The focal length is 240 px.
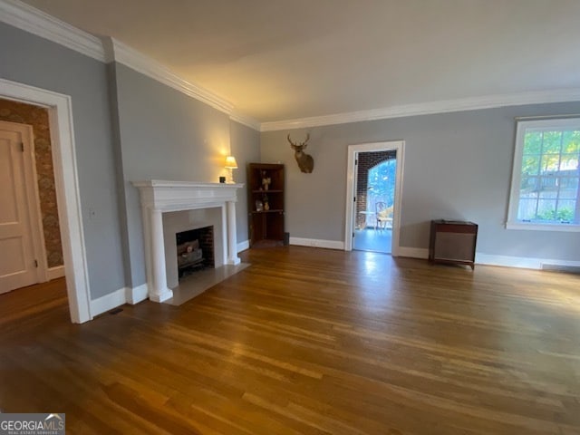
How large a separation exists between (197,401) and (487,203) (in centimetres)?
486

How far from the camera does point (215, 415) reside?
141 centimetres

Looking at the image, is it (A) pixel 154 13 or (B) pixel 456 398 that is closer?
(B) pixel 456 398

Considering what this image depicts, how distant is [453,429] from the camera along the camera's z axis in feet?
4.32

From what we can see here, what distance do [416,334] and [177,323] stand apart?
226cm

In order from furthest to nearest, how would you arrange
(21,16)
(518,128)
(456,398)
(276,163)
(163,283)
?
1. (276,163)
2. (518,128)
3. (163,283)
4. (21,16)
5. (456,398)

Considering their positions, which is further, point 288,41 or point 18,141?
point 18,141

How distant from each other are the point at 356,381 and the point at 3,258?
14.3ft

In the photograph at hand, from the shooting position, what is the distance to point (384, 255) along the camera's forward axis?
4746 mm

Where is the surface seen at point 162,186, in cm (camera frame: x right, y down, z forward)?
(-141, -35, 269)

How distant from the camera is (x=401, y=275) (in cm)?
366

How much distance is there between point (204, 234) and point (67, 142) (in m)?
2.09

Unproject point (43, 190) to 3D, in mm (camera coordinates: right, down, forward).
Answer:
(-3489, -378, 3420)

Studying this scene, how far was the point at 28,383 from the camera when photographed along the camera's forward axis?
1.63 m

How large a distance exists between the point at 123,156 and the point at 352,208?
3.91 metres

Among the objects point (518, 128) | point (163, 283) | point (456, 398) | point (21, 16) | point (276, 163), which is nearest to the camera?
point (456, 398)

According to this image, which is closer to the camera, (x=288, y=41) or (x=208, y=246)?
(x=288, y=41)

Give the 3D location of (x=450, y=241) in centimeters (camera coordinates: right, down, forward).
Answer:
(261, 39, 393)

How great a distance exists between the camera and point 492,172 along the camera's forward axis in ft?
13.1

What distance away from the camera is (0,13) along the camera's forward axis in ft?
5.97

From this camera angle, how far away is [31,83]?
6.54 feet

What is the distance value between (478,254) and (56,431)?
17.7 ft

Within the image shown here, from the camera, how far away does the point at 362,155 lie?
313 inches
